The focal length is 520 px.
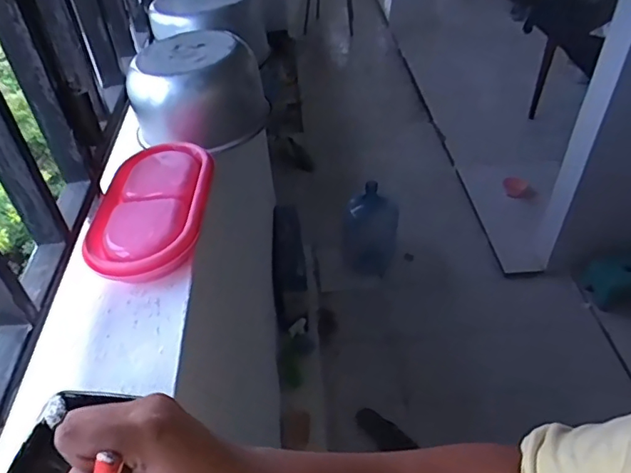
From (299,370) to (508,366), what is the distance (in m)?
0.991

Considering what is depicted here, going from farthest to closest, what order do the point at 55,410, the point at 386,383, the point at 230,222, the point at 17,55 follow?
the point at 386,383
the point at 230,222
the point at 17,55
the point at 55,410

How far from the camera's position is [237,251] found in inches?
77.91

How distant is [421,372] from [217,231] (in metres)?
1.103

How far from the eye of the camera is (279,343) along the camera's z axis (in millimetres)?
1991

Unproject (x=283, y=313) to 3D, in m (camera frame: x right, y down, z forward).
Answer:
(-0.130, 0.309, 2.078)

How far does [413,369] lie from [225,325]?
90.7 centimetres

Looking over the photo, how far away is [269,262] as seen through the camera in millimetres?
2050

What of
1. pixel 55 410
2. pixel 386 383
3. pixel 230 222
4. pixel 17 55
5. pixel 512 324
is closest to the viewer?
pixel 55 410

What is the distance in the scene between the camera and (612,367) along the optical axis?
7.491 ft

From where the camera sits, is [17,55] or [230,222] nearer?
[17,55]

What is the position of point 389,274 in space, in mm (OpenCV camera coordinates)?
(370, 192, 2628)

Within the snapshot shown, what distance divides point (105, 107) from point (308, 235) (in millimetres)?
1789

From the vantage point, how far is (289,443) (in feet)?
6.044

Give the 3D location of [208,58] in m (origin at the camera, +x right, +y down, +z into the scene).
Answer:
(-0.163, -0.271, 0.780)

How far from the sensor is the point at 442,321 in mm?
2498

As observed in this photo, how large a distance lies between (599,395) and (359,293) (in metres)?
1.083

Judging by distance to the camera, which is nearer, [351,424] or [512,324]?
[351,424]

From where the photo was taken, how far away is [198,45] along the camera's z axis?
827 mm

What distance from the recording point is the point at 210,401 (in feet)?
5.696

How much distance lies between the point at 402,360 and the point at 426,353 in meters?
0.132

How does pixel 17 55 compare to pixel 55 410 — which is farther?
pixel 17 55

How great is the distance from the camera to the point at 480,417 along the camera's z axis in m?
2.182
